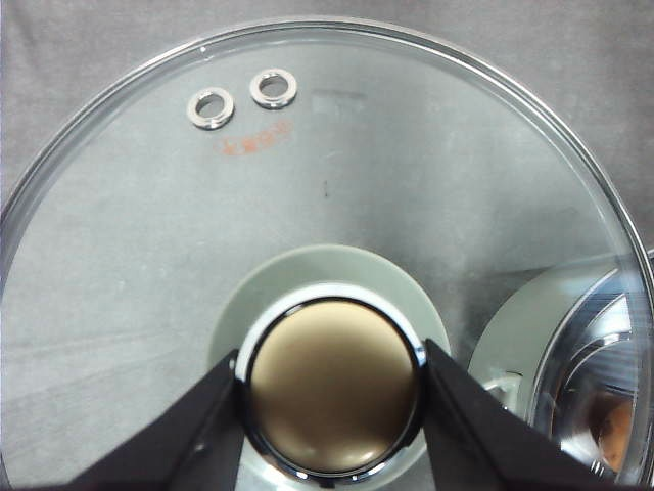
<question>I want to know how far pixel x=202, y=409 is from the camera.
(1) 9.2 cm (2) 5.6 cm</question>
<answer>(1) 9.2 cm</answer>
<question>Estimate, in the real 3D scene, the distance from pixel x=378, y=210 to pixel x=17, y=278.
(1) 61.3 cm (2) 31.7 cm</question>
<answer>(2) 31.7 cm</answer>
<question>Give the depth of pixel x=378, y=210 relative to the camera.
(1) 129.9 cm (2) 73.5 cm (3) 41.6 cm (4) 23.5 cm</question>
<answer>(3) 41.6 cm</answer>
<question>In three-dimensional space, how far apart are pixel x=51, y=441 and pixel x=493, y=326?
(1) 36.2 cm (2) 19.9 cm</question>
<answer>(1) 36.2 cm</answer>
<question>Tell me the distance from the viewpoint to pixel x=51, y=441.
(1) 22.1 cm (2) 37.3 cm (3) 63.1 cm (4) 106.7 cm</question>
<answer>(2) 37.3 cm</answer>
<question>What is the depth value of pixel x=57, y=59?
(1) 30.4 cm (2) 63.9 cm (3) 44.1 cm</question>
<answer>(3) 44.1 cm</answer>
